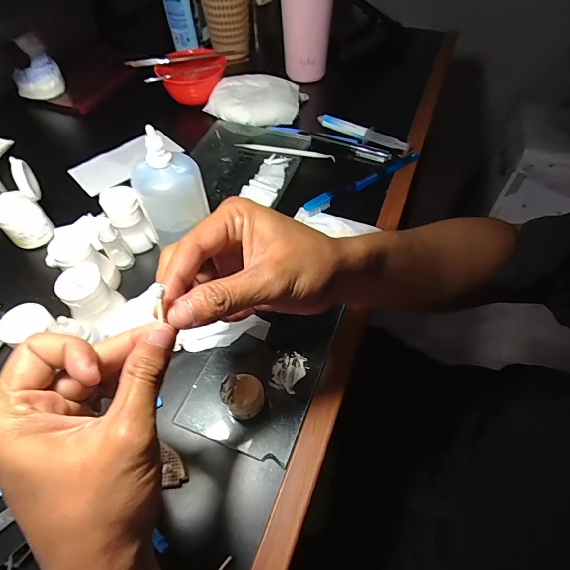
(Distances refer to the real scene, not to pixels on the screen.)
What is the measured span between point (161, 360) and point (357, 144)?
1.450 ft

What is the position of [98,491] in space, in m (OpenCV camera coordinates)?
(-0.082, 0.090, 0.164)

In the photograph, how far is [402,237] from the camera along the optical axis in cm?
29.5

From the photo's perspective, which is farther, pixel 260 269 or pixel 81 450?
pixel 260 269

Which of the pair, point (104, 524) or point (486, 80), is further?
point (486, 80)

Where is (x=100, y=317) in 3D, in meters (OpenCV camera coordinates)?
(-0.172, 0.031, 0.351)

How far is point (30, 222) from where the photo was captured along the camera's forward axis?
41.9cm

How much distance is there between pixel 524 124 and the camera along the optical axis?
1094 mm

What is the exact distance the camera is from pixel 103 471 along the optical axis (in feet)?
0.540

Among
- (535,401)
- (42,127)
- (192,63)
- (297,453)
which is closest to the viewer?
(297,453)

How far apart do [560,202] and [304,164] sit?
0.902 metres

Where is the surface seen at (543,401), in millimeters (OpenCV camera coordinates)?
(343, 155, 493)

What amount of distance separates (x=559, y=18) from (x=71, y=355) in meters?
1.131

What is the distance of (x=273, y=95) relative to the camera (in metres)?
0.556

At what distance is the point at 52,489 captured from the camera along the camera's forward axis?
162mm

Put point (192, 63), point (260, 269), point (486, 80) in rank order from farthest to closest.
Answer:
point (486, 80) → point (192, 63) → point (260, 269)

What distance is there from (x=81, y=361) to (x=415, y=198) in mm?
1301

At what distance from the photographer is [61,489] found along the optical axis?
16.2cm

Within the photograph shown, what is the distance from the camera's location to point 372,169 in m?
0.521

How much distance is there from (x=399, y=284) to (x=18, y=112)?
2.329 feet

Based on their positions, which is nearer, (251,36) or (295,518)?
(295,518)

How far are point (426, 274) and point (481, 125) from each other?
39.95 inches

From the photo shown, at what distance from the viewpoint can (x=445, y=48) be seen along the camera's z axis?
82.3 cm
